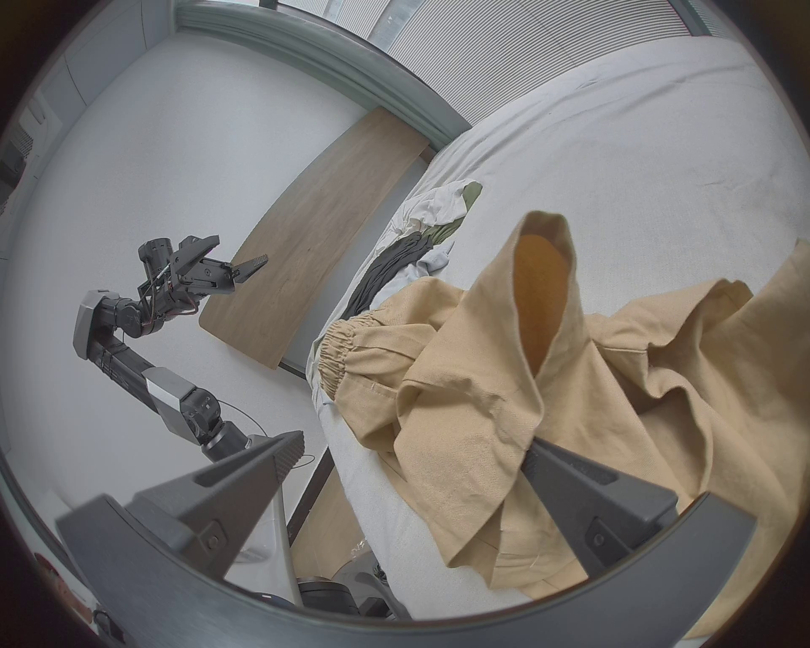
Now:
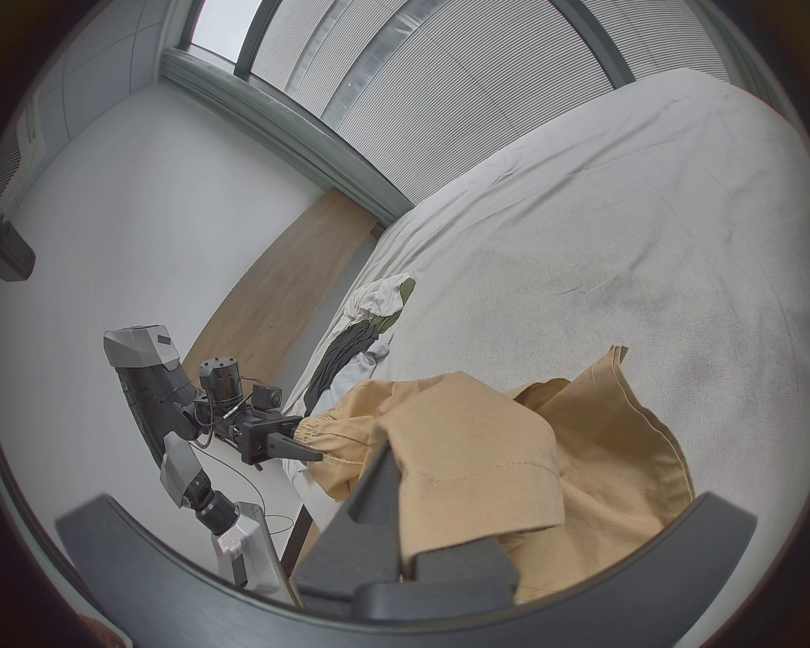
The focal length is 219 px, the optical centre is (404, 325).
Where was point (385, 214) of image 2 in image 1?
[438, 135]
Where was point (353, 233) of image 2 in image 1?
[401, 154]
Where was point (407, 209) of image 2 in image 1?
[464, 130]
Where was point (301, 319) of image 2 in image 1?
[342, 243]
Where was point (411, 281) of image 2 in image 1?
[477, 185]
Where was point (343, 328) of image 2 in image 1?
[389, 243]
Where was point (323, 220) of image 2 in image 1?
[367, 139]
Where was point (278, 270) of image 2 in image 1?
[317, 190]
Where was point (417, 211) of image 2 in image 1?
[478, 127]
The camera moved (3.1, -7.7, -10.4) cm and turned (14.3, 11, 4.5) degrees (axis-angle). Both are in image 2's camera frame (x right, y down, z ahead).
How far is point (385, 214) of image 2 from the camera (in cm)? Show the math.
Same point in image 1: (438, 135)
Lens distortion: too large to triangulate
Estimated depth ≈ 136.6 cm
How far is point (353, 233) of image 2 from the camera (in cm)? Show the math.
Same point in image 1: (401, 154)
Lens distortion: too large to triangulate
Estimated depth ≈ 130.0 cm
